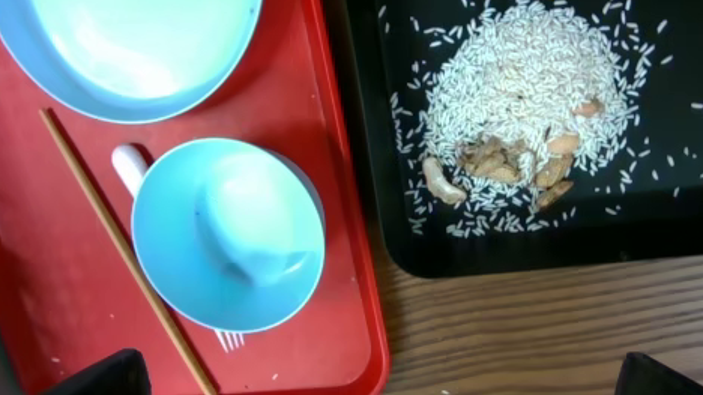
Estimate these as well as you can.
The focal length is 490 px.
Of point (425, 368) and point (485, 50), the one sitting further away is point (425, 368).
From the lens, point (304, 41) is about 295 millimeters away.
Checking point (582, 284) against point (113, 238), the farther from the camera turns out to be point (113, 238).
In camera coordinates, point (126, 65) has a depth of 321 millimeters.
